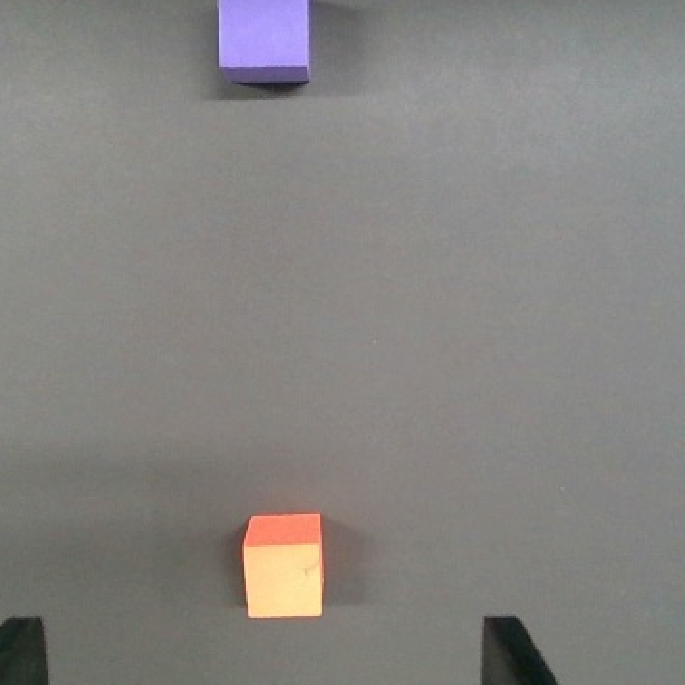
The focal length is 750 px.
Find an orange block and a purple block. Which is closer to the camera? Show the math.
Orange block: at (284, 566), depth ≈ 58.7 cm
Purple block: at (261, 22), depth ≈ 50.2 cm
Compare the depths: 50.2 < 58.7
Closer: purple block
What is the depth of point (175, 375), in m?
0.617
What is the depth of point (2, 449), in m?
0.639
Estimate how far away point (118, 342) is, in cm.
61.3
